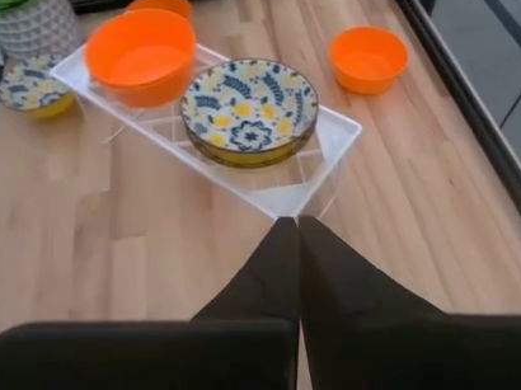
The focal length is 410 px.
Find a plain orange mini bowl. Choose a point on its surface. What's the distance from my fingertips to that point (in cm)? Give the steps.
Where the fingertips would meet: at (296, 234), depth ~ 10.9 cm
Plain orange mini bowl: at (369, 52), depth ~ 67.8 cm
Forward = object depth - fingertip depth = 67.8 - 10.9 = 56.9 cm
Right of the fingertips ~ 17.5 cm
Down from the fingertips ~ -20.2 cm
Straight-line distance = sqrt(forward**2 + right**2 + down**2) = sqrt(56.9**2 + 17.5**2 + (-20.2)**2) = 62.9 cm
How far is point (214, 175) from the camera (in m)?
0.40
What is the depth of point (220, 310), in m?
0.06
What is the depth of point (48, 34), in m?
0.66
